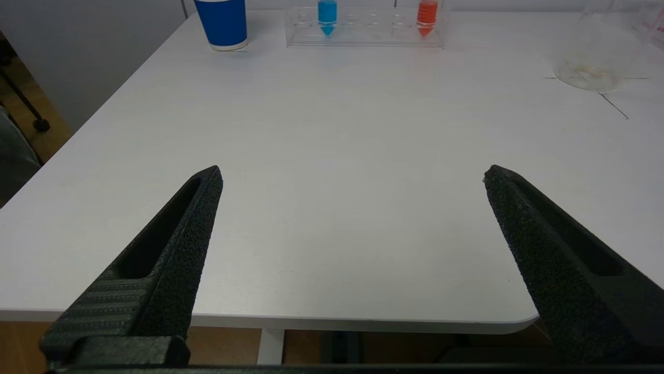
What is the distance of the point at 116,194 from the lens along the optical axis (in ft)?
0.969

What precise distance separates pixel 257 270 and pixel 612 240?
0.269m

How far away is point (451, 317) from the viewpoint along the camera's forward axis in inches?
8.36

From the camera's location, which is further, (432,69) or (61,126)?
(61,126)

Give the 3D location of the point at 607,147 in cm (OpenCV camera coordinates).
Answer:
(28.1, -3.7, 33.4)

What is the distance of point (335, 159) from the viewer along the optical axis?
323 millimetres

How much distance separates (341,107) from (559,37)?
0.434m

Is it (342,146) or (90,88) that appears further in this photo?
(90,88)

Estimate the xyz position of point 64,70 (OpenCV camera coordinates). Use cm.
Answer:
(-63.4, -27.2, 79.5)

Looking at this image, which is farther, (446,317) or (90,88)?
(90,88)

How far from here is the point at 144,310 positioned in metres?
0.068

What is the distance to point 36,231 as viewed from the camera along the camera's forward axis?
0.874 ft

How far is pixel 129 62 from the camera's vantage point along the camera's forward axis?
77.2cm

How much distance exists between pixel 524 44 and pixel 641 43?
0.521ft

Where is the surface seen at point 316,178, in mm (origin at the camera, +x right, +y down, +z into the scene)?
(-11, -5, 304)

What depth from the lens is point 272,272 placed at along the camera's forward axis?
0.237m

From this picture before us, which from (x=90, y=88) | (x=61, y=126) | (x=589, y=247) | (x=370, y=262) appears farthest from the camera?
(x=61, y=126)

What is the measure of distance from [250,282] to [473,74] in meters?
0.397

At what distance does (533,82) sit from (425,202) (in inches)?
11.04

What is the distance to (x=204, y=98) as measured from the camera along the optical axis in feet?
1.352

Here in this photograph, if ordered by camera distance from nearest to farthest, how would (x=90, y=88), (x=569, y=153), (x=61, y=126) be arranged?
(x=569, y=153) → (x=90, y=88) → (x=61, y=126)

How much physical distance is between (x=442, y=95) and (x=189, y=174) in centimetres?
30.6

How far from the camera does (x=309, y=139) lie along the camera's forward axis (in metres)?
0.346
